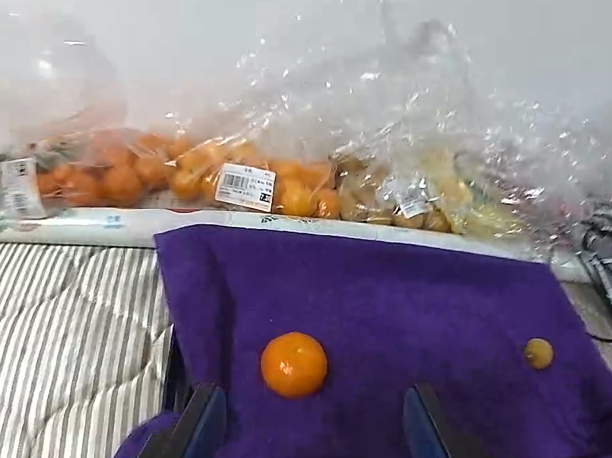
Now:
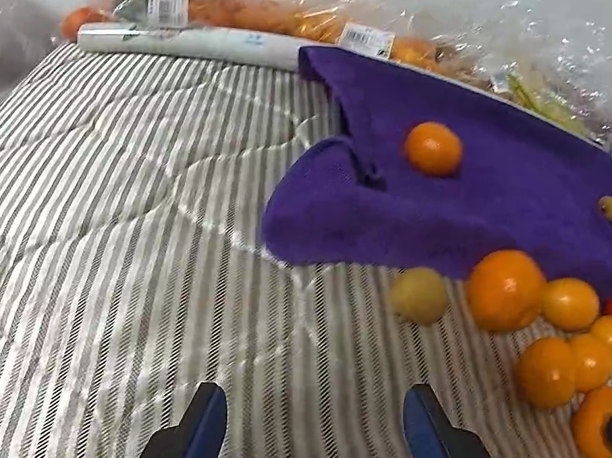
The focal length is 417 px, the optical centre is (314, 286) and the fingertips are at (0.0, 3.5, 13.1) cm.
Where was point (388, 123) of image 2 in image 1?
[254, 318]
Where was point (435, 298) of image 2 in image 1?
out of view
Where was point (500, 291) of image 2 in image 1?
out of view
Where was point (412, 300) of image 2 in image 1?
out of view
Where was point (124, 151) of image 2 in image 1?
out of view
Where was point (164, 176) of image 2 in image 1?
[27, 435]
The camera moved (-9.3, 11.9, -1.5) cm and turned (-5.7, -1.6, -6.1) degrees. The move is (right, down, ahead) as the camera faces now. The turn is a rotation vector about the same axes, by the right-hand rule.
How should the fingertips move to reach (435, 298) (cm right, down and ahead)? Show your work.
Match in image 1: out of view, so can't triangulate
Estimated depth ~ 19.1 cm
Right of the camera ~ 5.7 cm
Down from the camera ~ 0.6 cm
Offset = (right, down, depth) - fingertips = (5.7, 0.6, 19.1) - (0.0, 3.5, 13.1) = (5.7, -2.9, 6.0) cm
Between the fingers? no
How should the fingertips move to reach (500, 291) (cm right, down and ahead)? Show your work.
Match in image 1: out of view, so can't triangulate
Estimated depth ~ 18.9 cm
Right of the camera ~ 9.1 cm
Down from the camera ~ 0.2 cm
Offset = (right, down, depth) - fingertips = (9.1, 0.2, 18.9) - (0.0, 3.5, 13.1) = (9.1, -3.3, 5.8) cm
Between the fingers? no
